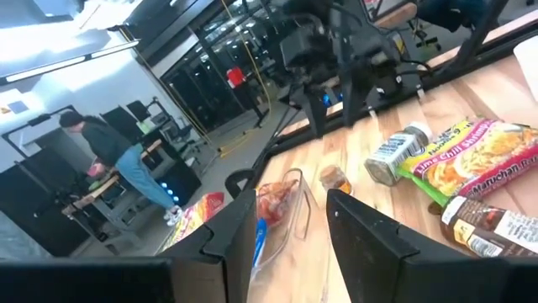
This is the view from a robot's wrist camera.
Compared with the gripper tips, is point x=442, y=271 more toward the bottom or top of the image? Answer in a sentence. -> Point x=442, y=271 is nearer the bottom of the image than the gripper tips.
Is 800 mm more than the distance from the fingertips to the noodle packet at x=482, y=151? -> Yes.
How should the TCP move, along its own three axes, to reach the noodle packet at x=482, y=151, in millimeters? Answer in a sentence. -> Using the gripper's own axes, the move from the fingertips to the noodle packet at x=482, y=151 is 235 mm to the right, 49 mm down and 199 mm forward.
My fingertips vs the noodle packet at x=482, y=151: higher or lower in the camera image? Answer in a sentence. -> The fingertips are lower in the camera image.
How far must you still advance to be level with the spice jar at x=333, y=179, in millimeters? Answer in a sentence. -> In the gripper's forward direction, the gap from the tips to the spice jar at x=333, y=179 measures 303 mm.
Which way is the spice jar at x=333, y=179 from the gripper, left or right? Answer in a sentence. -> The lateral correction needed for the spice jar at x=333, y=179 is to the right.
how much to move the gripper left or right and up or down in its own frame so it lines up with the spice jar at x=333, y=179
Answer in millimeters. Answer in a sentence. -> The alignment correction needed for the spice jar at x=333, y=179 in the gripper's frame is 90 mm to the right and 133 mm down.
